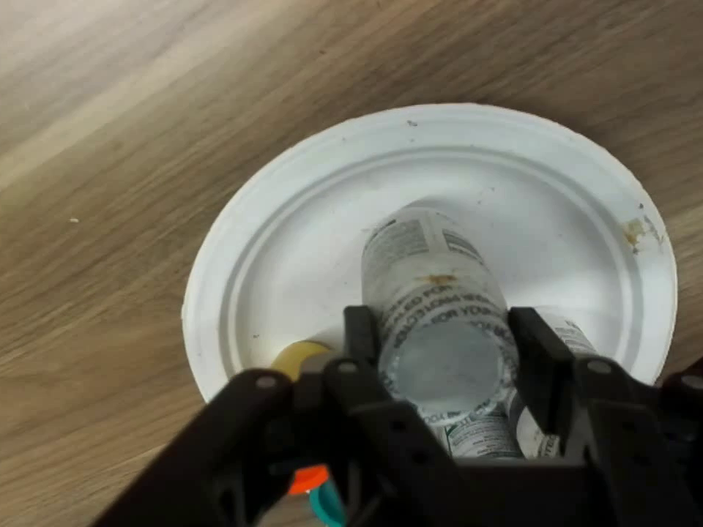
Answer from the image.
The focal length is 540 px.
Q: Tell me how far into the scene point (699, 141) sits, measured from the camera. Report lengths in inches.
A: approx. 8.8 inches
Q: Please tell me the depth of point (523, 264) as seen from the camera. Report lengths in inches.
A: approx. 9.6 inches
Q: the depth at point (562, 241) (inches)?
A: approx. 9.4 inches
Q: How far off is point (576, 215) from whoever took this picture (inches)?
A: approx. 8.9 inches
